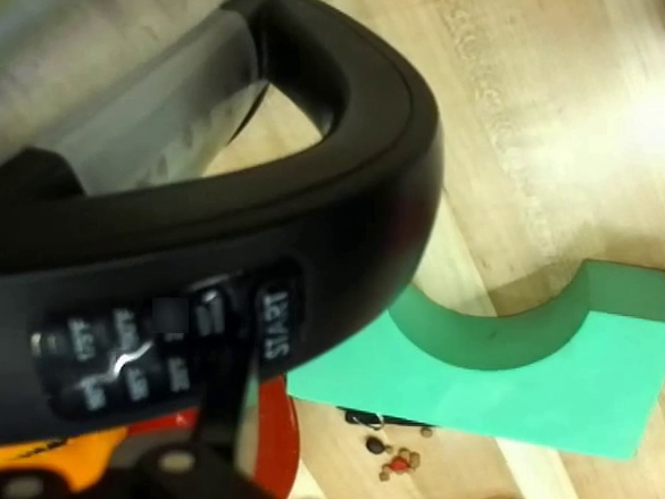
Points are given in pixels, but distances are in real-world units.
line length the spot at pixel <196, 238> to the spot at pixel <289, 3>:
0.149 m.
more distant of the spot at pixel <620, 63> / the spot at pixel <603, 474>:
The spot at pixel <603, 474>.
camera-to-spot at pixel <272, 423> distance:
0.398 m.
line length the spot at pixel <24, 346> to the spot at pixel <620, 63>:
0.240 m.
